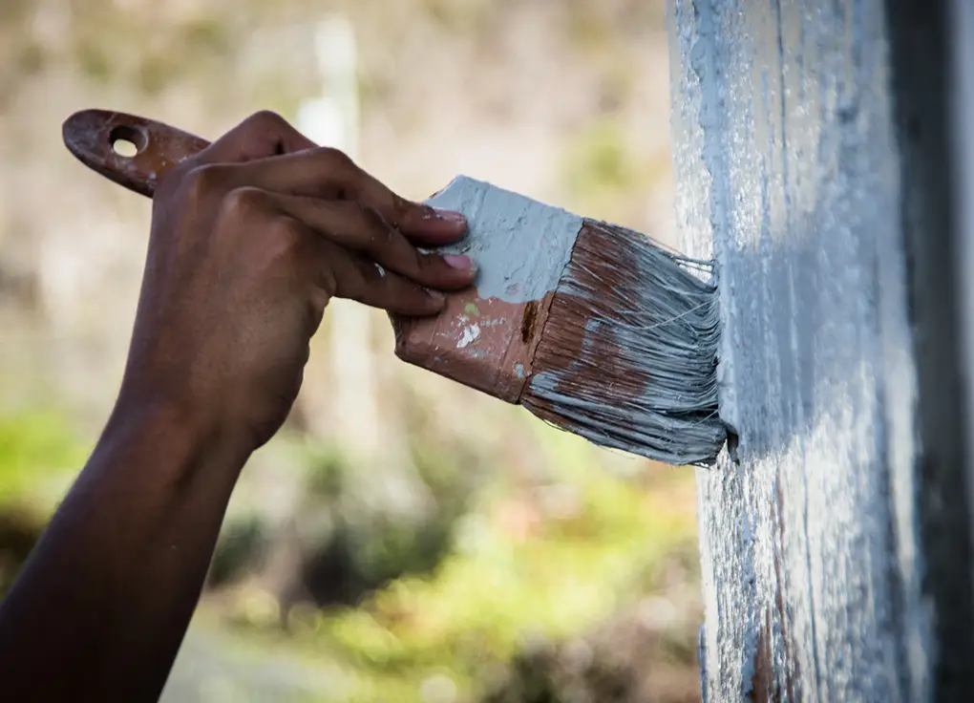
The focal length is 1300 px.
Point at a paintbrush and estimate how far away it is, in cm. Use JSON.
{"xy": [531, 309], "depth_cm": 43.7}
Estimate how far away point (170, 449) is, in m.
0.409
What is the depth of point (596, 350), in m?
0.435
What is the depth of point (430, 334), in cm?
44.2
